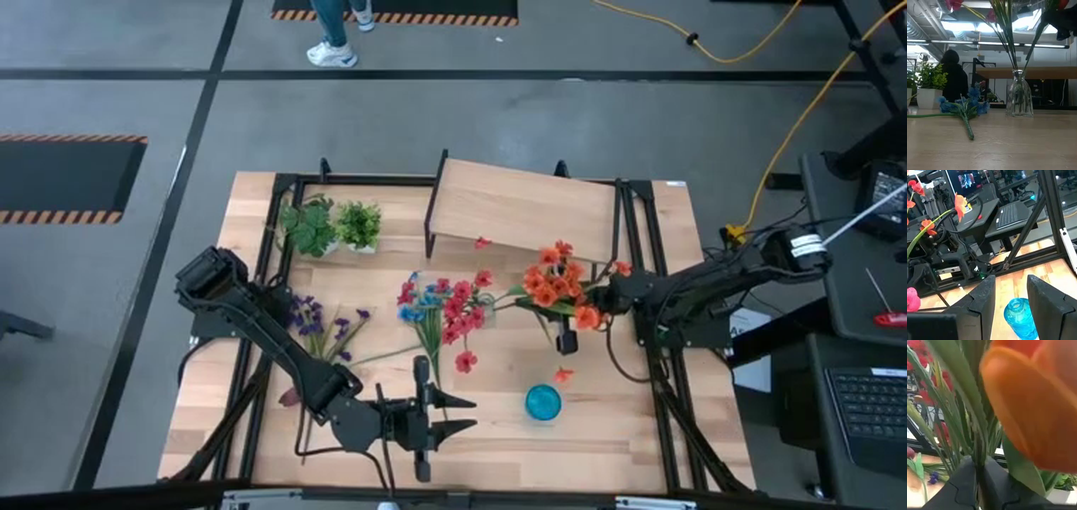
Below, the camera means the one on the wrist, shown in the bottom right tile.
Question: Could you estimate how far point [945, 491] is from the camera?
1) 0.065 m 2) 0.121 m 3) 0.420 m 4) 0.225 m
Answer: 1

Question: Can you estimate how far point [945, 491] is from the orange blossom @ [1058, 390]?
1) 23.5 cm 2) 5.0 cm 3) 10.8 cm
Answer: 2

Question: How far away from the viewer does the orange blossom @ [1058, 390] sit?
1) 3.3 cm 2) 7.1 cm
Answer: 2

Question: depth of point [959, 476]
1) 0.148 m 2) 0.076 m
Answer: 2

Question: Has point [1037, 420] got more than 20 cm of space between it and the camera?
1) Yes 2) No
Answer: 2

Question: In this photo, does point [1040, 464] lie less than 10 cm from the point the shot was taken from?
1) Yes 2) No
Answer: 1

